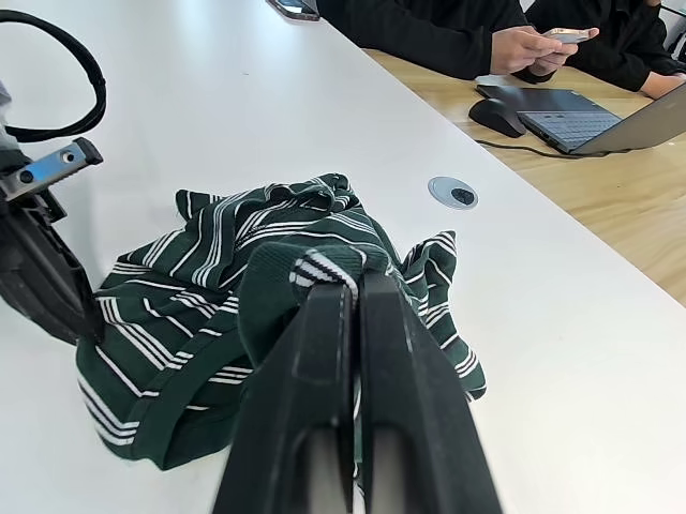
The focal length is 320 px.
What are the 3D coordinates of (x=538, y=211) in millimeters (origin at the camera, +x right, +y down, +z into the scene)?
(235, -72, 400)

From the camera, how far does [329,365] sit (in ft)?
0.202

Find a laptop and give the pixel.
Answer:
[569,111]

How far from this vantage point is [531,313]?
28.6cm

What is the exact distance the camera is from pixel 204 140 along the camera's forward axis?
35.5 centimetres

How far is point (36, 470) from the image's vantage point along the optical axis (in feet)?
0.496

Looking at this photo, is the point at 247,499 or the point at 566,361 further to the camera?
the point at 566,361

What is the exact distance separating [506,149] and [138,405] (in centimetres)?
57.4

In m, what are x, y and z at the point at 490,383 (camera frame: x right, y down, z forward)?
(0.102, 0.081, 0.232)

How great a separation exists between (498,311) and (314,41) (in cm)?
64.2

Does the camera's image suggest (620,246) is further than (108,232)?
Yes

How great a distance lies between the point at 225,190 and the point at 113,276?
129mm

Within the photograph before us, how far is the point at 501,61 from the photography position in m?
0.711

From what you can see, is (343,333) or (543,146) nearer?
(343,333)

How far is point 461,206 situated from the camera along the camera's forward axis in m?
0.374

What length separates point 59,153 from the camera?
159 mm

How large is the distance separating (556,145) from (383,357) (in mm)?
663

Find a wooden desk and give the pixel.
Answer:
(600, 205)

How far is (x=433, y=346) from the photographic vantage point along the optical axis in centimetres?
6.5
